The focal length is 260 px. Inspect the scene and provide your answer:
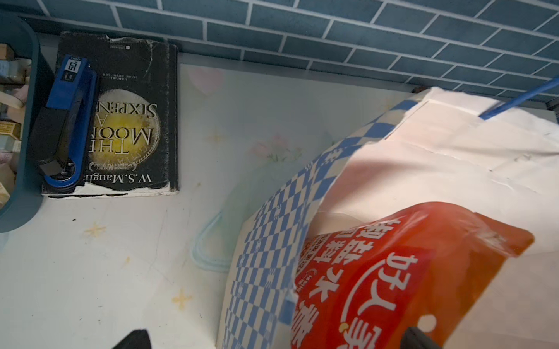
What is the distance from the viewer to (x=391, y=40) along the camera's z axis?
0.437 metres

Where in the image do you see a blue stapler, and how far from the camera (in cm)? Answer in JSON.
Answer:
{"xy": [67, 118], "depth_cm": 28.2}

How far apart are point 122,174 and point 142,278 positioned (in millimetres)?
124

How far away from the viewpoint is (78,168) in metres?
0.305

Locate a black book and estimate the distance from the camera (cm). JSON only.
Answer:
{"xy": [136, 118], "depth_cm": 35.0}

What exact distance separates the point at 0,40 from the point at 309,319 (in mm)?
470

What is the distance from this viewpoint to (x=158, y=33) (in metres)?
0.399

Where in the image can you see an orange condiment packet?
(393, 290)

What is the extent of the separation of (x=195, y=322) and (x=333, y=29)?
433 mm

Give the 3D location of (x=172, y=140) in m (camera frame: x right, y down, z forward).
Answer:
(-0.147, -0.043, 0.353)

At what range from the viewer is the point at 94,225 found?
315mm

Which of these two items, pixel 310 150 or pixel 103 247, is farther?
pixel 310 150

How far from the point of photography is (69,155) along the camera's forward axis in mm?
304

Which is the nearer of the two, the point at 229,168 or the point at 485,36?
the point at 229,168

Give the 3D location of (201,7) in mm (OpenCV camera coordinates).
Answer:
(-110, -217, 370)

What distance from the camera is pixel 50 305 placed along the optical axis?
0.924 ft

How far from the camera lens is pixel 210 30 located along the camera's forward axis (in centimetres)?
40.1

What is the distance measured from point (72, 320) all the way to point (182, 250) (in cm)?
13.4

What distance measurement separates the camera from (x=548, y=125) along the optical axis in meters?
0.159

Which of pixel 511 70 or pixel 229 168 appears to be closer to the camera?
pixel 229 168
